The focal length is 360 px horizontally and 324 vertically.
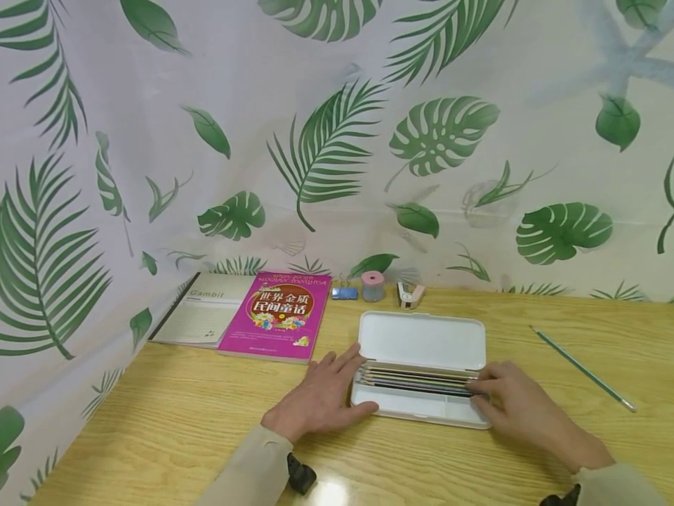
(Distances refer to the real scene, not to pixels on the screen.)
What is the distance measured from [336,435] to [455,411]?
174 mm

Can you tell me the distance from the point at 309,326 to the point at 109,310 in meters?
0.319

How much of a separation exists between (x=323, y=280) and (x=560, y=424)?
465 millimetres

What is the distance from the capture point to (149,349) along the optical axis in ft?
2.150

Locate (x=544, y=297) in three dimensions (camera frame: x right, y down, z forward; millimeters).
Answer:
(404, 95, 718)

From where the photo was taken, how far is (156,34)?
1.464 ft

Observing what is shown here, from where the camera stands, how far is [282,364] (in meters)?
0.612

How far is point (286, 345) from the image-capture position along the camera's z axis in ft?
2.065

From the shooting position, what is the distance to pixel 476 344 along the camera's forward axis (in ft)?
1.929

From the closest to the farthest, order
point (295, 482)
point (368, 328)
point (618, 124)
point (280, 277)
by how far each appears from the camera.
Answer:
point (295, 482), point (618, 124), point (368, 328), point (280, 277)

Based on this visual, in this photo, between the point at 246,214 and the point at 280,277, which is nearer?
the point at 246,214

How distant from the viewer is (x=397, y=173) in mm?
562

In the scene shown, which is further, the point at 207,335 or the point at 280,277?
the point at 280,277

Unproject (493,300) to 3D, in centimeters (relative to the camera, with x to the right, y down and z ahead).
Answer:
(30.5, 10.2, 71.4)

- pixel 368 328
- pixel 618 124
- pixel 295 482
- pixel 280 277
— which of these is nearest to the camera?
pixel 295 482

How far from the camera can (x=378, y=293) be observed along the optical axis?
28.29 inches

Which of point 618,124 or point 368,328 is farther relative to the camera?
point 368,328

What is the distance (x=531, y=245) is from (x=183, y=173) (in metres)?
0.605

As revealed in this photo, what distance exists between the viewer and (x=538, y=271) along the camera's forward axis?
0.681 m

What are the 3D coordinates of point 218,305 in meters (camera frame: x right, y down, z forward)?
(-0.239, 0.118, 0.727)

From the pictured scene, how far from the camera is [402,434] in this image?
50.9 centimetres

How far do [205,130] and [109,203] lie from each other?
7.13 inches

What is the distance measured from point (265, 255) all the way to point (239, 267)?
7.9 centimetres
